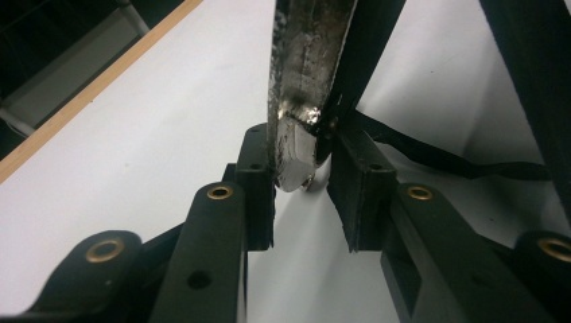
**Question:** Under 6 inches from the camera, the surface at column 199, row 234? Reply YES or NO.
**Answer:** YES

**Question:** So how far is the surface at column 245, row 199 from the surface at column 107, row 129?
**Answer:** It comes to 9.3 inches.

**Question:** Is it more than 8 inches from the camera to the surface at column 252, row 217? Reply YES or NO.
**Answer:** NO

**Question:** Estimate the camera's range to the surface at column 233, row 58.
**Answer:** It's 10.4 inches away.

